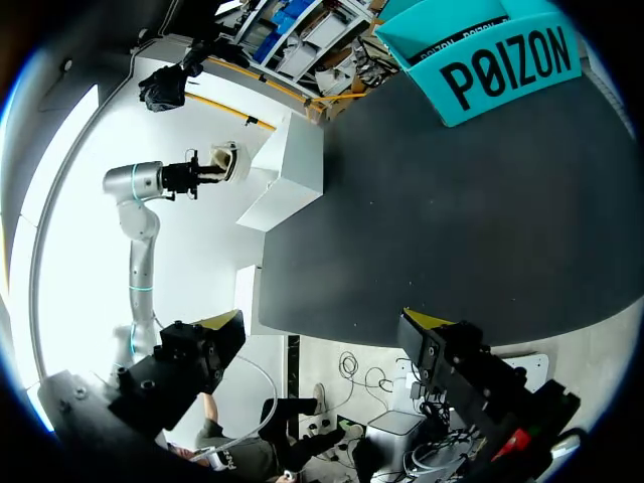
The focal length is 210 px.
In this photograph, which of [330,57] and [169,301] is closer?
[169,301]

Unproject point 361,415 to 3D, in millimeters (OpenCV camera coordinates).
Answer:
(256, 1175, 1046)

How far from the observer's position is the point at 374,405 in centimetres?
100.6

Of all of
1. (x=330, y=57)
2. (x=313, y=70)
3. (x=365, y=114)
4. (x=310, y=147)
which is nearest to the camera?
(x=365, y=114)

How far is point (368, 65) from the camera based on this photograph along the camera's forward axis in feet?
4.31

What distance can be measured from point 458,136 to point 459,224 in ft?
0.56

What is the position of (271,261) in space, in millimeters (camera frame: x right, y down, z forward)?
(-195, 79, 774)

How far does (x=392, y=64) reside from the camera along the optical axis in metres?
1.25

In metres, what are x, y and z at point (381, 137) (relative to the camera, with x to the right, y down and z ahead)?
(0.141, -0.249, 0.460)

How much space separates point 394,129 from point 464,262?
338mm

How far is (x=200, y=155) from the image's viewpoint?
59.96 inches

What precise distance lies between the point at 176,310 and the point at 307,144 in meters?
1.47

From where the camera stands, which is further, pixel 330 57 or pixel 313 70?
pixel 313 70

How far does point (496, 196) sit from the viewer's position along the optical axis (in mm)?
234

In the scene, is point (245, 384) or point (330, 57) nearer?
point (245, 384)

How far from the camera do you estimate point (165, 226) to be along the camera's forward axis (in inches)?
50.73

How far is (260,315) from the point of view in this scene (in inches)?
29.84

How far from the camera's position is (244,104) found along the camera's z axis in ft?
5.86

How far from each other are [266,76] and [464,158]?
245.4 cm

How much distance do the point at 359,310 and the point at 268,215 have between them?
1.541ft

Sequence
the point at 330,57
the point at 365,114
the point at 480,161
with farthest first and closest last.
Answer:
the point at 330,57, the point at 365,114, the point at 480,161

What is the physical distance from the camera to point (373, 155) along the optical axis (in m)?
0.47

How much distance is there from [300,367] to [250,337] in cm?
53.8
